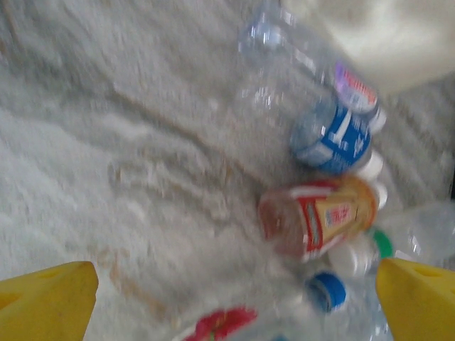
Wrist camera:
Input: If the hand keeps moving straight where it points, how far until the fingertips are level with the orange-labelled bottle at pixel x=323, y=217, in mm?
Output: around 111 millimetres
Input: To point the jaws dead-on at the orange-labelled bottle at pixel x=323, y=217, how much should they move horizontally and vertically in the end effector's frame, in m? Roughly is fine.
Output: 0.07 metres to the right, 0.05 metres down
